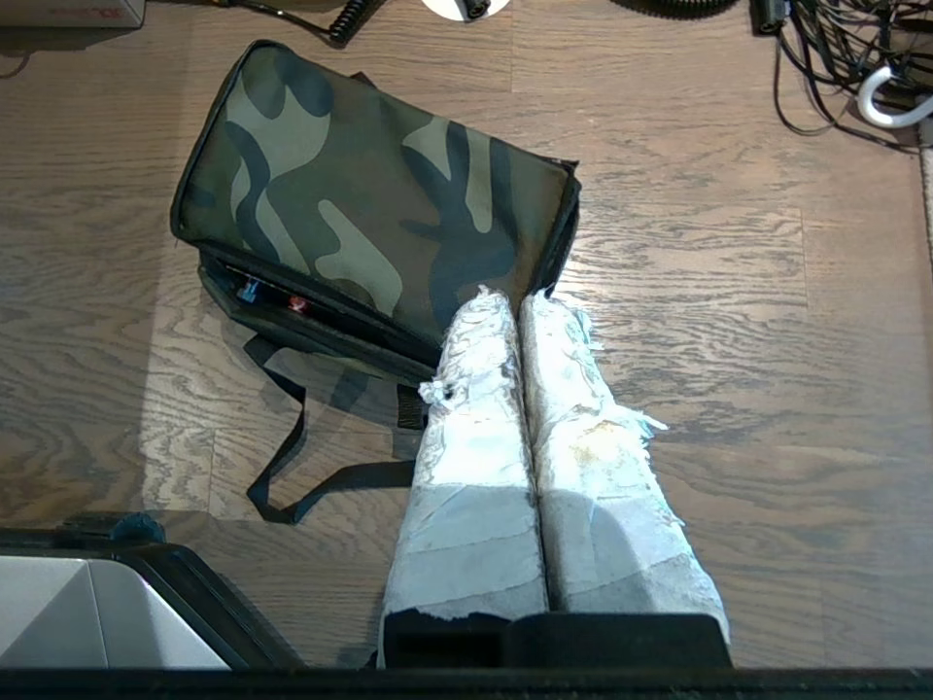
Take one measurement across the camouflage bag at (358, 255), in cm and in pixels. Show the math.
Actual span ≈ 28.6 cm
Opposite edges: (299, 402), (417, 109)
Apparent span = √((417 - 299)² + (402 - 109)²) = 316 px
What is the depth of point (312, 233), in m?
0.508
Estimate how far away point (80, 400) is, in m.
0.664
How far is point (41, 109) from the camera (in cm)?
72.5
